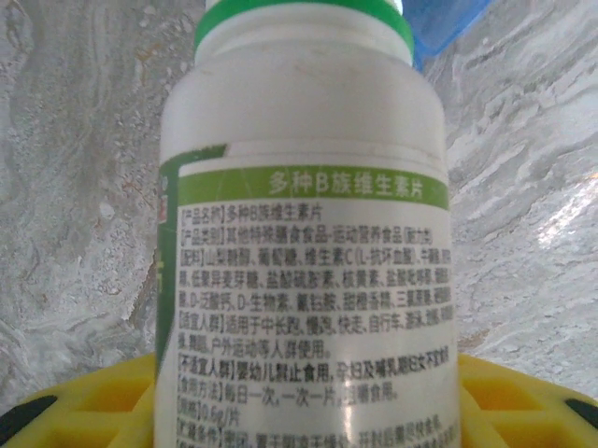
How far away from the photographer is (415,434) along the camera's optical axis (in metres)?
0.050

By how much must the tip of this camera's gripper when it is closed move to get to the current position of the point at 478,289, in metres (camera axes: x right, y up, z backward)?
(0.074, 0.007, -0.064)

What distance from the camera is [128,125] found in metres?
0.174

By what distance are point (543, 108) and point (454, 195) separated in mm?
41

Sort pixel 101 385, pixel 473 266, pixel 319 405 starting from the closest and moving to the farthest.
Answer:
pixel 319 405 → pixel 101 385 → pixel 473 266

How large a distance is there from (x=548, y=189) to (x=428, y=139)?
10.0 centimetres

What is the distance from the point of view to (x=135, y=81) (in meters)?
0.162

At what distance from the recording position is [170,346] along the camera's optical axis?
0.171 ft

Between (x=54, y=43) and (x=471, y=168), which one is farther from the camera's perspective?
(x=54, y=43)

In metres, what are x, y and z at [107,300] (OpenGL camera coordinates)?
(-0.132, -0.051, -0.245)

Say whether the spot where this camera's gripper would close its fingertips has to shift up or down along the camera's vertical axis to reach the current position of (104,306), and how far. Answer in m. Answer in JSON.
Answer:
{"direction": "down", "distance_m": 0.021}

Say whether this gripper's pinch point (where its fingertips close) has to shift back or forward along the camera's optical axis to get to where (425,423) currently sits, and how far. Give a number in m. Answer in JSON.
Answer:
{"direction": "back", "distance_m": 0.042}

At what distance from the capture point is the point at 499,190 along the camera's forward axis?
13.6 cm

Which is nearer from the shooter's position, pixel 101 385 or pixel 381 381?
pixel 381 381

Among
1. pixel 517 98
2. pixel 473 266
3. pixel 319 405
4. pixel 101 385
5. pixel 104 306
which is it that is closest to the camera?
pixel 319 405

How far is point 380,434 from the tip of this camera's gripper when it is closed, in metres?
0.047

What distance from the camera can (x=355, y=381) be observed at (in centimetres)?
4.7

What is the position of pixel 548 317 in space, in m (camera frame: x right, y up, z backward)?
(0.103, -0.039, -0.153)

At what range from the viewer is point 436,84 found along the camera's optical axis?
0.126m

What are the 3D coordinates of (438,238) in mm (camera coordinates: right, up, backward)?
(21, -2, -56)

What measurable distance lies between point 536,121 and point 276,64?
110 millimetres

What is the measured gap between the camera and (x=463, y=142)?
13.2 centimetres

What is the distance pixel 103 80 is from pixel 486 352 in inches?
8.57

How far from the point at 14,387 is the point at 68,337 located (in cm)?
15.2

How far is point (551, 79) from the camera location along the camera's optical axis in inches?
4.53

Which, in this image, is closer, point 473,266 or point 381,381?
point 381,381
